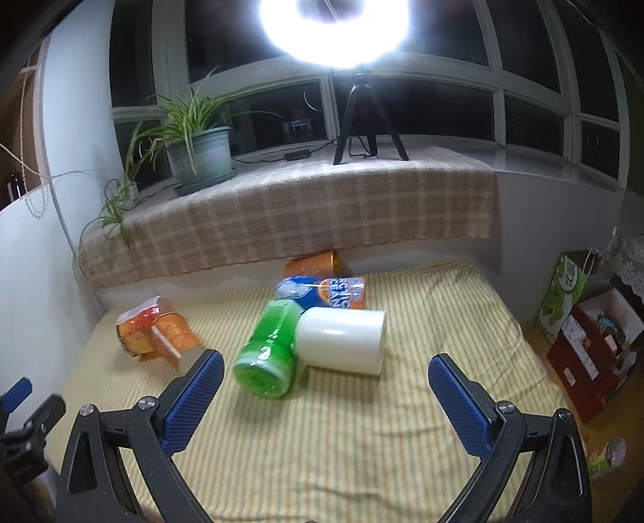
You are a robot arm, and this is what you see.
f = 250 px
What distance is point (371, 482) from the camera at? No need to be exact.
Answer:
168 mm.
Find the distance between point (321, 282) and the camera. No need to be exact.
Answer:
341 mm.
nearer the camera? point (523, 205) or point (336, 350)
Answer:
Point (336, 350).
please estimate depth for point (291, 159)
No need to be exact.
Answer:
523 mm.
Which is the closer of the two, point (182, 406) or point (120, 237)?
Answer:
Point (182, 406).
